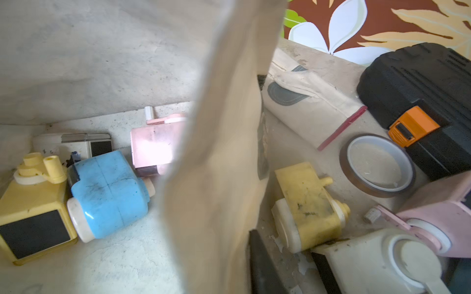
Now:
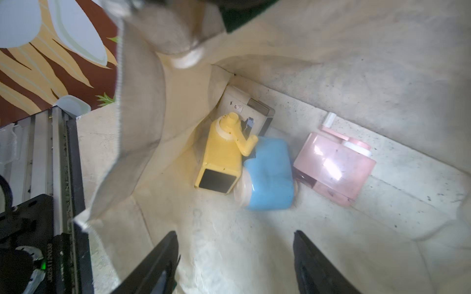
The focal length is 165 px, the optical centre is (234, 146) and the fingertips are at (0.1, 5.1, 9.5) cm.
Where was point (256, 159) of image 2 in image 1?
[82, 181]
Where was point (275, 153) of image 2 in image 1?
[106, 165]
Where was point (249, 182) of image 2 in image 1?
[76, 206]
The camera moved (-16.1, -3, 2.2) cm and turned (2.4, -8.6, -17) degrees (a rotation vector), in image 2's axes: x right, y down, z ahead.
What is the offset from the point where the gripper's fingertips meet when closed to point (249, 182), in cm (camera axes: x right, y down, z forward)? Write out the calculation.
In image 1: (76, 206)
Lens distortion: small
With the camera's turn undone = (76, 206) rotated by (-2.4, 8.6, 17) degrees = (107, 166)
Disparity in x = 107 - 249 = -142 px
Pixels from centre = 107 - 234 = -127 px
Depth = (focal length · move right - pixels from centre · move ahead) / disparity = (165 · (-16.1) - (-127) · 2.2) / (-142) = (-2656.5 - (-279.4)) / (-142) = -2377.1 / (-142) = 16.7 cm
Right of the camera ≈ 1.5 cm
Down from the camera ≈ 3.4 cm
Offset = (right, down, depth) - fingertips = (1.5, 3.4, 16.7) - (0.1, 5.1, 9.5) = (1.4, -1.7, 7.2) cm
Is that point where the fingertips would close? no
